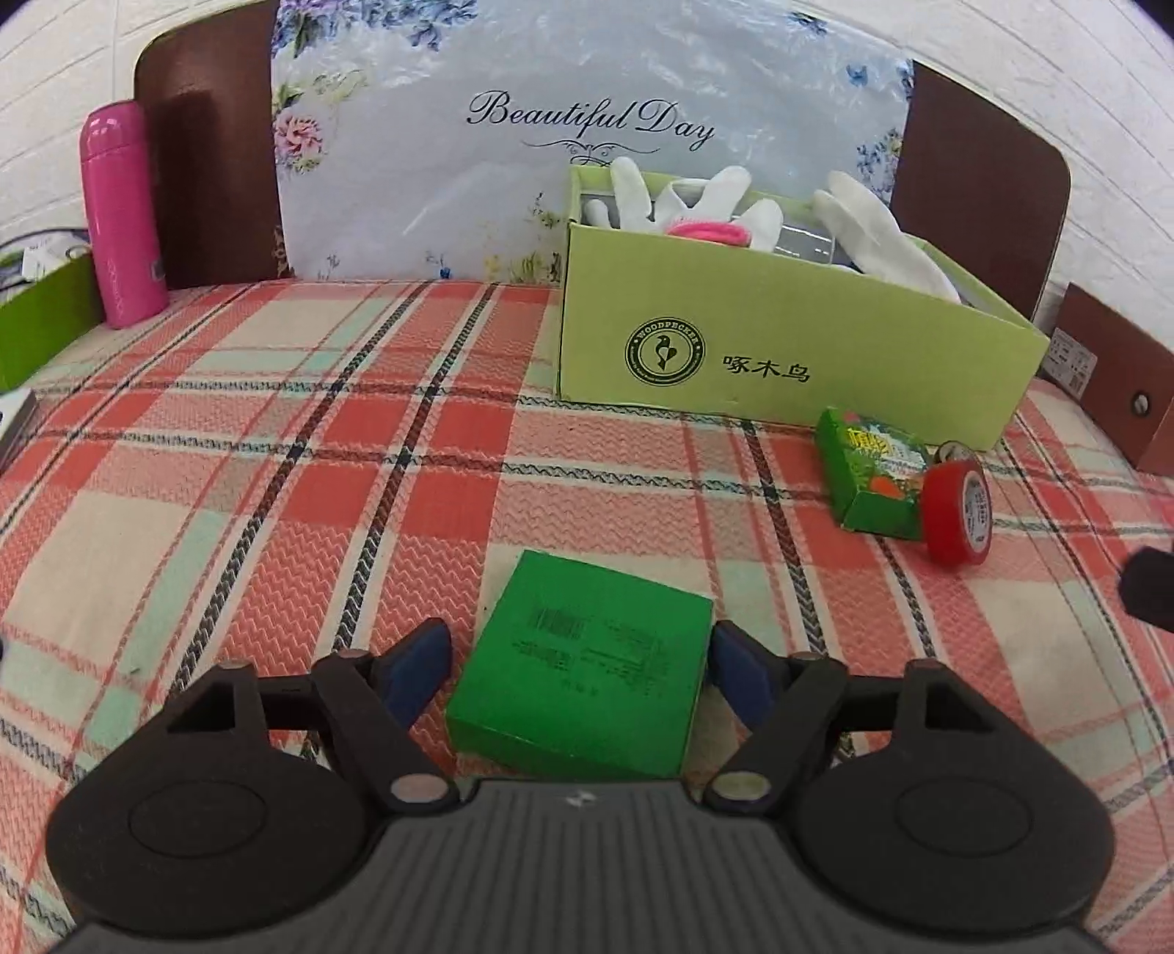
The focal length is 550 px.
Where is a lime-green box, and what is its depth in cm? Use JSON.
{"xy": [670, 323], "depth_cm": 22.7}
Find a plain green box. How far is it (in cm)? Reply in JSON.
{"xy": [580, 680], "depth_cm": 12.7}
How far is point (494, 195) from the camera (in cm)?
35.3
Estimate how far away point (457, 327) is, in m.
0.305
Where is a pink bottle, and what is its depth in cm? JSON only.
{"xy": [136, 293], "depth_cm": 31.6}
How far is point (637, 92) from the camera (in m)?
0.299
